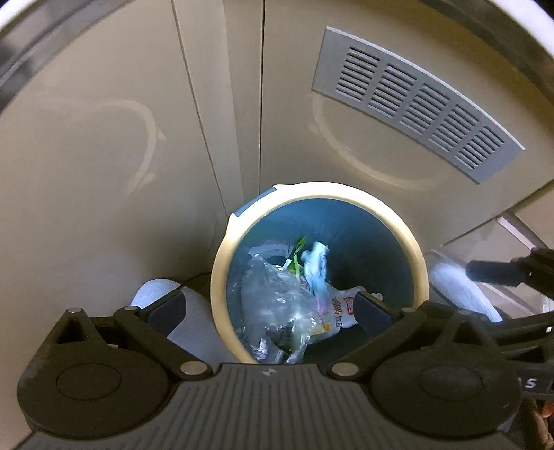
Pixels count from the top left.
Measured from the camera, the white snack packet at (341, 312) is 41.2 centimetres away.
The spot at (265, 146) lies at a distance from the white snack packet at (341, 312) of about 29.7 centimetres.
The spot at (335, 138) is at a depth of 30.6 centimetres.
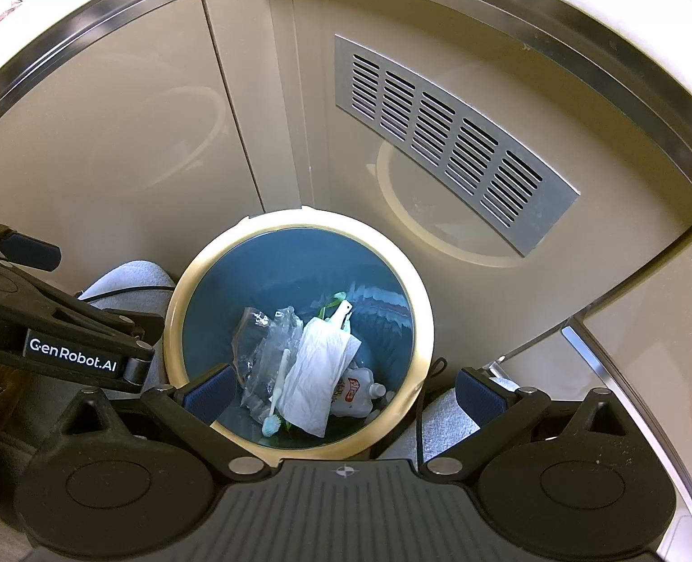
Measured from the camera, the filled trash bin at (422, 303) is 35.3 centimetres away.
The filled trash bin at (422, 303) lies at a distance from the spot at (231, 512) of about 32.6 centimetres.
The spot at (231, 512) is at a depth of 4.3 centimetres.
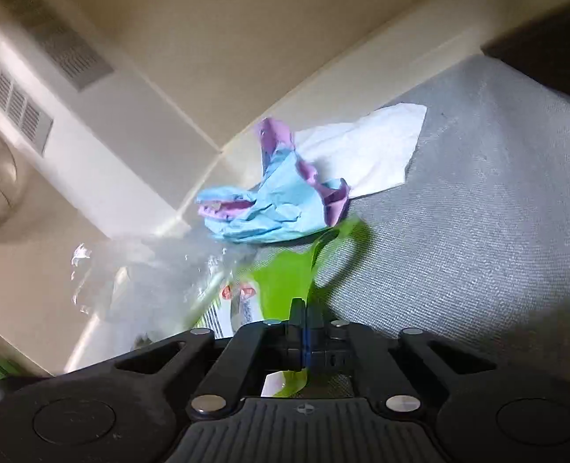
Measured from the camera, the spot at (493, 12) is 25.2 centimetres away.
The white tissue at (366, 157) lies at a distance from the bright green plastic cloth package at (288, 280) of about 9.8 centimetres.
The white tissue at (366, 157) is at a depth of 21.4 centimetres.
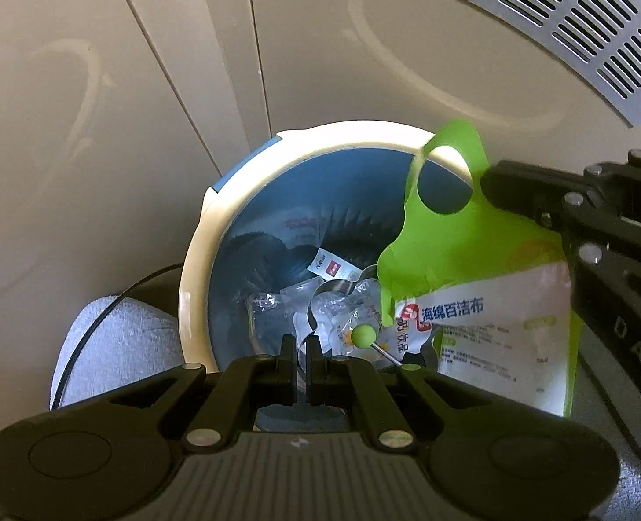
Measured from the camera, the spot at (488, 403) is 7.0 centimetres away.
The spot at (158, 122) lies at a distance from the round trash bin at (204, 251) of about 12.1 centimetres.
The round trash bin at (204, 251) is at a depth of 21.5 centimetres.
